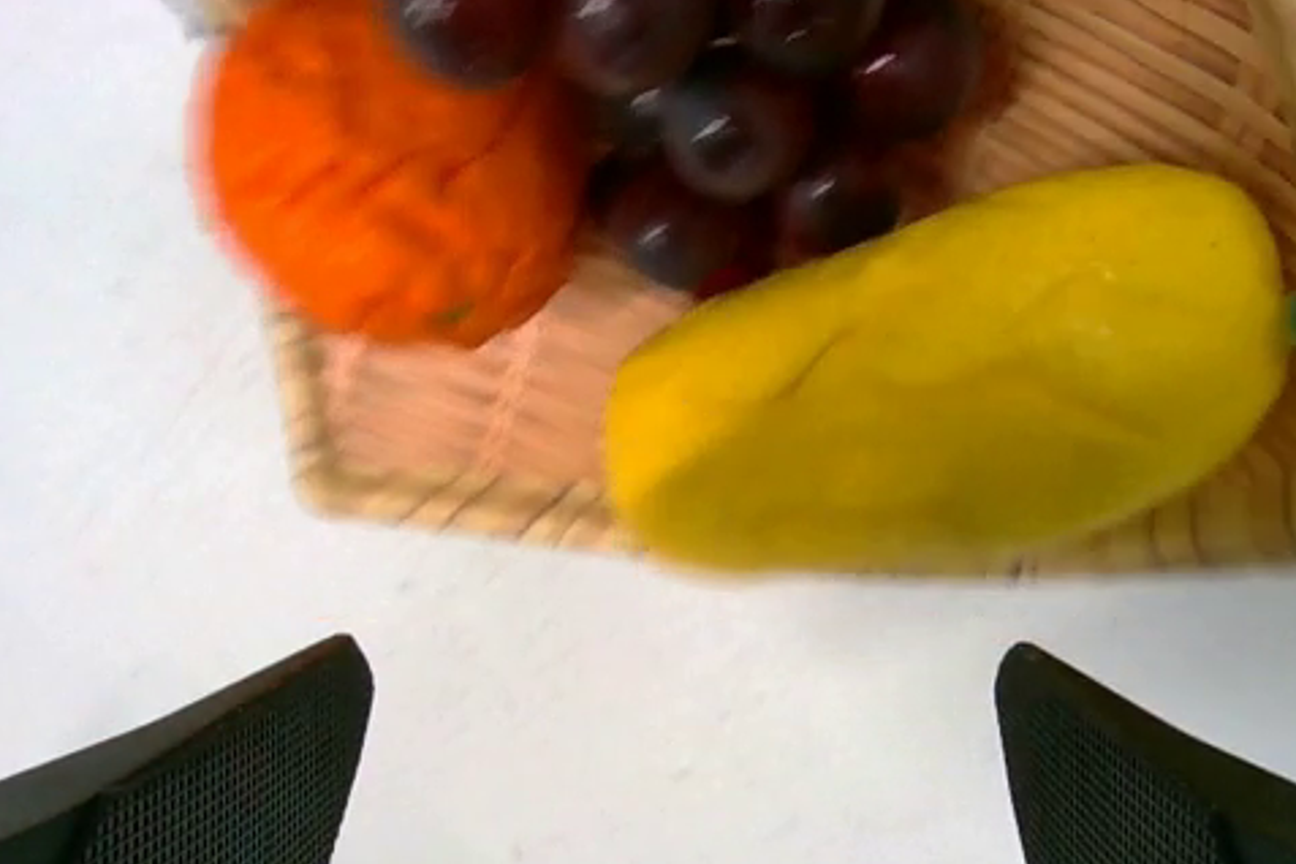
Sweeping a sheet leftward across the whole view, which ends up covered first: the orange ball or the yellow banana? the yellow banana
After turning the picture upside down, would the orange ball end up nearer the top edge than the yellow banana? no
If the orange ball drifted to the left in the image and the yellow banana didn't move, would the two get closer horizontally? no
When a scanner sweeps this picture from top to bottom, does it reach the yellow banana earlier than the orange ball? no
